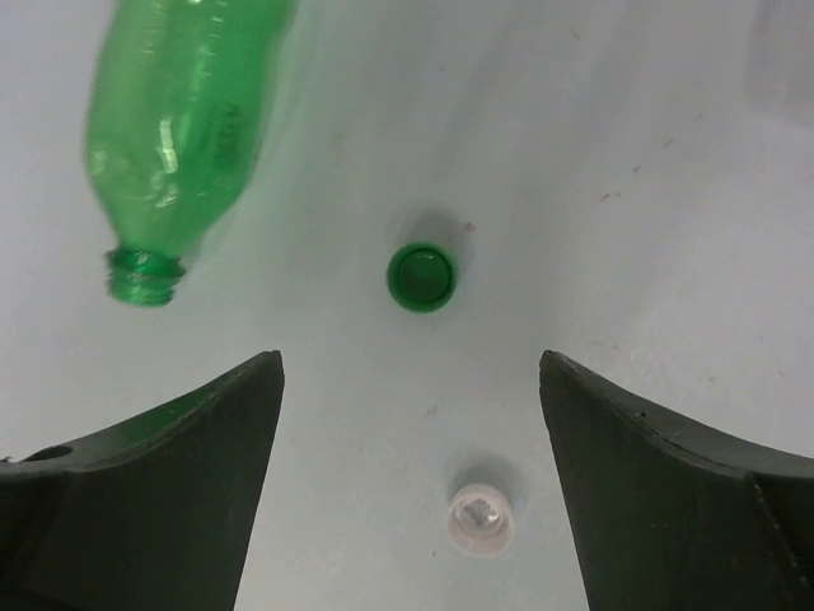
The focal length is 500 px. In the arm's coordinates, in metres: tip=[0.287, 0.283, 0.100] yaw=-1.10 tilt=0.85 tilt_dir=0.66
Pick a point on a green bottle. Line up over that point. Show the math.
Green bottle: pixel (185, 70)
Going straight down, the gripper lands at: (448, 335)
Error right in the image: about -0.090 m
Error up in the image: about 0.104 m
Image right, in the arm's axes = (cos(yaw), sin(yaw)) = (cos(-1.10), sin(-1.10)) = (0.454, -0.891)
Image up, in the arm's axes = (-sin(yaw), cos(yaw)) = (0.891, 0.454)
Move = error right * image right + error up * image up = -0.090 * (0.454, -0.891) + 0.104 * (0.891, 0.454) = (0.052, 0.127) m
New position = tip + move = (0.287, 0.283) + (0.052, 0.127) = (0.339, 0.410) m
Length of the move = sqrt(0.052^2 + 0.127^2) = 0.137 m
Lined up already (within 0.02 m)? 0.137 >= 0.02, so no
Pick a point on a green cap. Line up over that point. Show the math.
Green cap: pixel (422, 274)
Going straight down, the gripper lands at: (448, 335)
Error right in the image: about -0.010 m
Error up in the image: about 0.027 m
Image right, in the arm's axes = (cos(yaw), sin(yaw)) = (cos(-1.10), sin(-1.10)) = (0.454, -0.891)
Image up, in the arm's axes = (-sin(yaw), cos(yaw)) = (0.891, 0.454)
Move = error right * image right + error up * image up = -0.010 * (0.454, -0.891) + 0.027 * (0.891, 0.454) = (0.020, 0.021) m
New position = tip + move = (0.287, 0.283) + (0.020, 0.021) = (0.307, 0.304) m
Length of the move = sqrt(0.020^2 + 0.021^2) = 0.029 m
Lined up already (within 0.02 m)? 0.029 >= 0.02, so no
